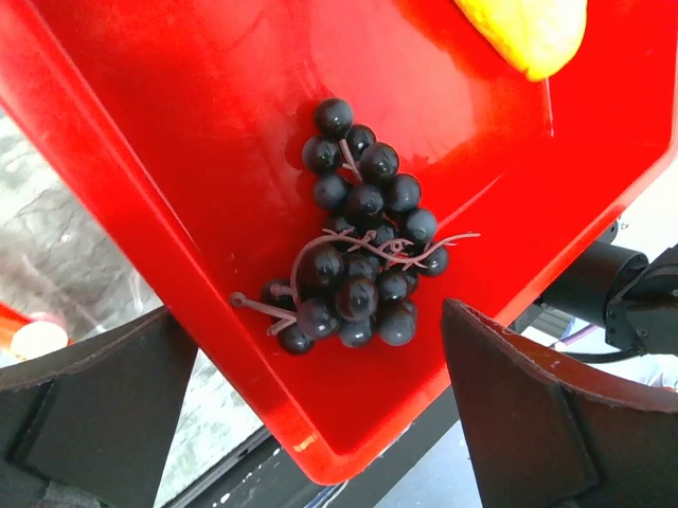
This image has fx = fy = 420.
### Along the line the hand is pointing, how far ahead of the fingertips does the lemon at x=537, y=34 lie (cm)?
14.7 cm

